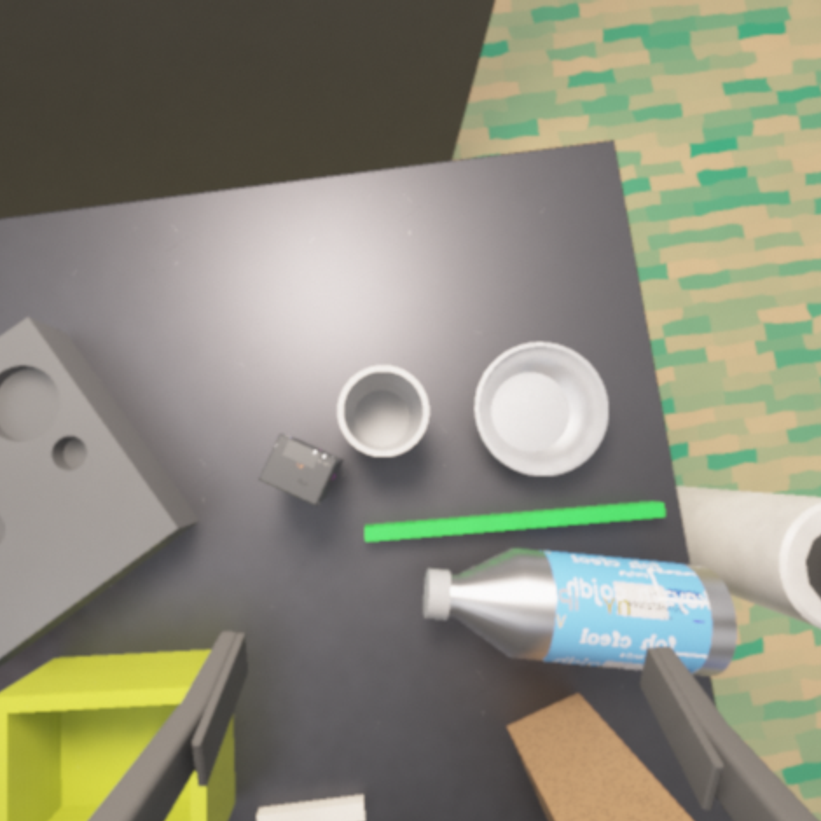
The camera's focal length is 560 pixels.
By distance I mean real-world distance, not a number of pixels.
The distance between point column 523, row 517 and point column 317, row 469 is 152 mm.
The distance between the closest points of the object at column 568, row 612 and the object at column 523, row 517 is 14 mm.
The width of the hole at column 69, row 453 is 22 mm.
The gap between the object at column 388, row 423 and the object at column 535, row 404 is 36 mm.
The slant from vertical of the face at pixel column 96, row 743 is 90 deg.
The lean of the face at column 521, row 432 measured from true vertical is 90 deg.
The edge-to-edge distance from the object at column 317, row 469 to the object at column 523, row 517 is 33 mm.
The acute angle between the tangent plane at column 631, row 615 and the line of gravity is 80 deg.
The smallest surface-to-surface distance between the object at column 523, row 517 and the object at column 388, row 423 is 49 mm.
